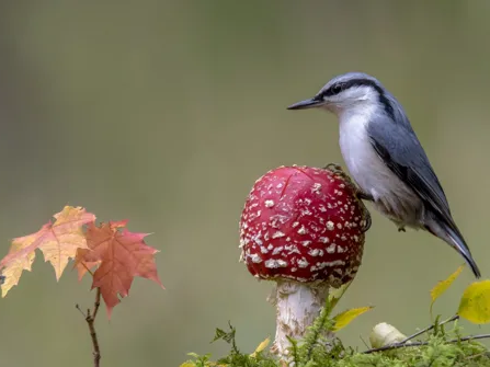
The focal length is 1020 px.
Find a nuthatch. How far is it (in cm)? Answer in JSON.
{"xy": [387, 158], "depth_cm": 64.5}
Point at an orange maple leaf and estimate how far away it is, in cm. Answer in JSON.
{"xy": [48, 244], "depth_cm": 55.4}
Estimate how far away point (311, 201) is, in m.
0.563
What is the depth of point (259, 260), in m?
0.565
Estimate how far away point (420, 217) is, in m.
0.663
